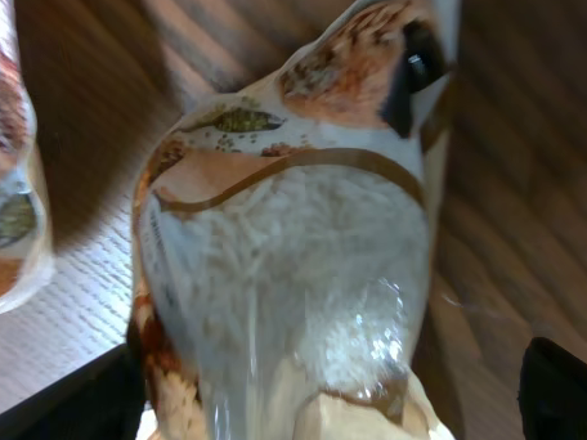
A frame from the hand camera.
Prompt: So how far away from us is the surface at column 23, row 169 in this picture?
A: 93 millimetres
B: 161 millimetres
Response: A

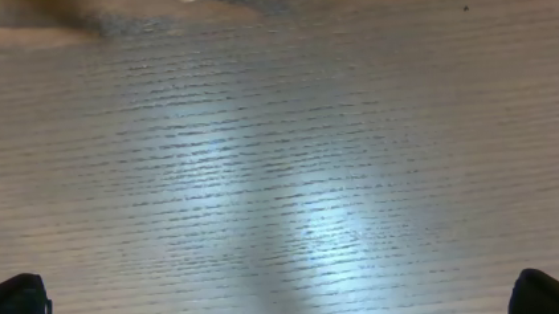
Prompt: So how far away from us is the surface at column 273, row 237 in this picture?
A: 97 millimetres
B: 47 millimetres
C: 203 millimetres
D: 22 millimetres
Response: C

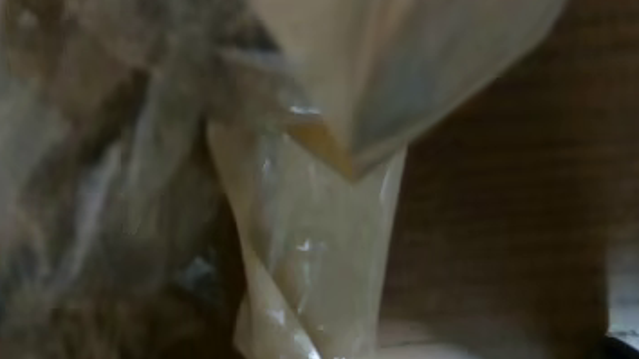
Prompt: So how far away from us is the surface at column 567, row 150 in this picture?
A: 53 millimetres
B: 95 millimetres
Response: B

